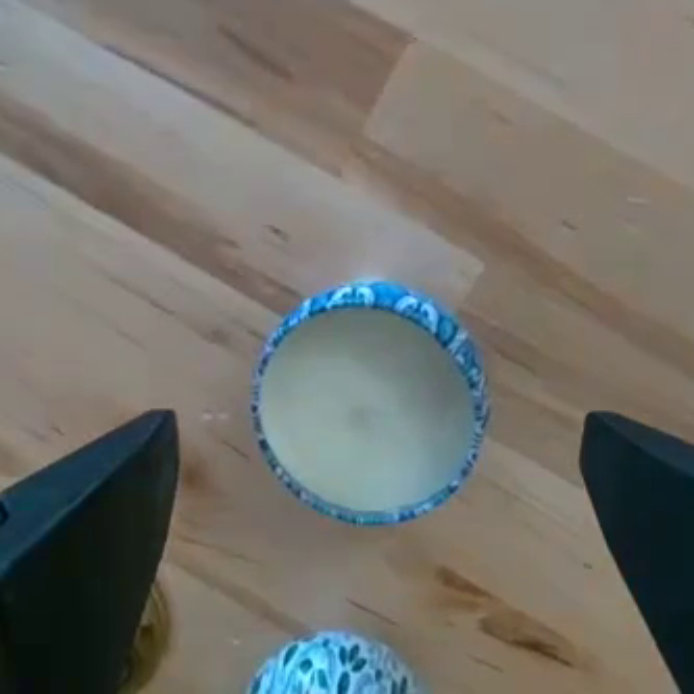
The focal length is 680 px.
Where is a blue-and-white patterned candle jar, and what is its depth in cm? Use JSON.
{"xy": [369, 384], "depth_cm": 17.3}
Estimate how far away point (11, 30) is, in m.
0.204
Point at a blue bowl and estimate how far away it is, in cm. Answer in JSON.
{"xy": [361, 296], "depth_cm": 17.0}
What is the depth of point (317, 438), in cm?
17.8
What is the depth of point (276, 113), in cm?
19.6
